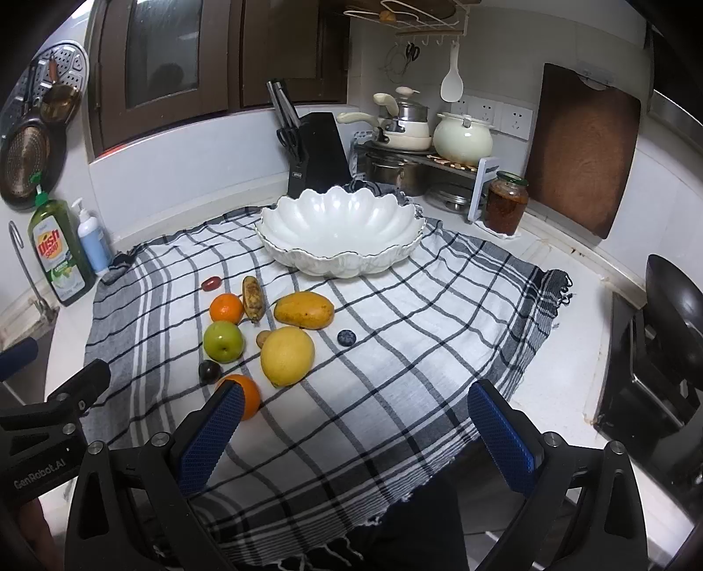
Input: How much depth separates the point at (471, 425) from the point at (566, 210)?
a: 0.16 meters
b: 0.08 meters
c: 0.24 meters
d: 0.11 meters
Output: c
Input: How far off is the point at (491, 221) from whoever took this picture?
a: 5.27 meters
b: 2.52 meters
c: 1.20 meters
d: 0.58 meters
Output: d
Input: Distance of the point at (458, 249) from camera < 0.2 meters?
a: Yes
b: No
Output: b
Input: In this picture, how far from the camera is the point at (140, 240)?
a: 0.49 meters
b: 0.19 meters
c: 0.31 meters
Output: a
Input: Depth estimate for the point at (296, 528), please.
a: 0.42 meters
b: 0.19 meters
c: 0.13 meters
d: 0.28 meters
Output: b
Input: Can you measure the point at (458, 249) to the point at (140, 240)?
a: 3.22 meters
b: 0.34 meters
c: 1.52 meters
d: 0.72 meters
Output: d
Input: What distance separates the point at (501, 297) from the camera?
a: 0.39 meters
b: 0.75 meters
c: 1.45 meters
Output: a
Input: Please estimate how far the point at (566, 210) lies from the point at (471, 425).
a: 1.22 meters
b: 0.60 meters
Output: b
